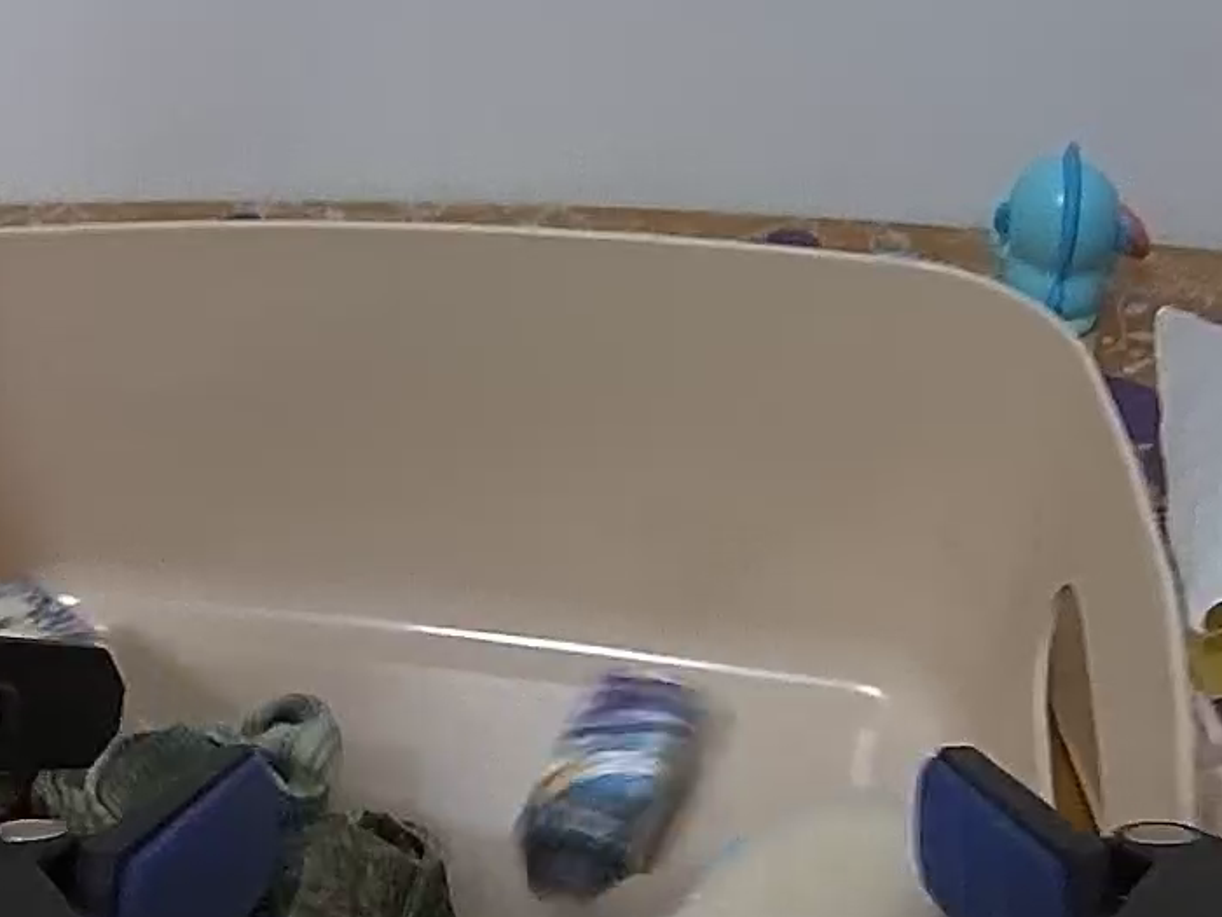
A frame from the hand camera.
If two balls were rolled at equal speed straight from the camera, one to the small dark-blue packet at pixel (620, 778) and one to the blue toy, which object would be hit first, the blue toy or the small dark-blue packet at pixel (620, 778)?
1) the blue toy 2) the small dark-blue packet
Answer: 2)
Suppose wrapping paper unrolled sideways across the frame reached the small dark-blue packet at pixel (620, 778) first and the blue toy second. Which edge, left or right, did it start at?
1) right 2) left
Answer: 2)
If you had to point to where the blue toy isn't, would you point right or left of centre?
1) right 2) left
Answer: 2)
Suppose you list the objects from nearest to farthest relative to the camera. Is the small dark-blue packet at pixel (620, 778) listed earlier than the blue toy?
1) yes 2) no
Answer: 1)
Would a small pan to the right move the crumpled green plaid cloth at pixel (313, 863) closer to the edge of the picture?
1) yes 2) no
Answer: 1)
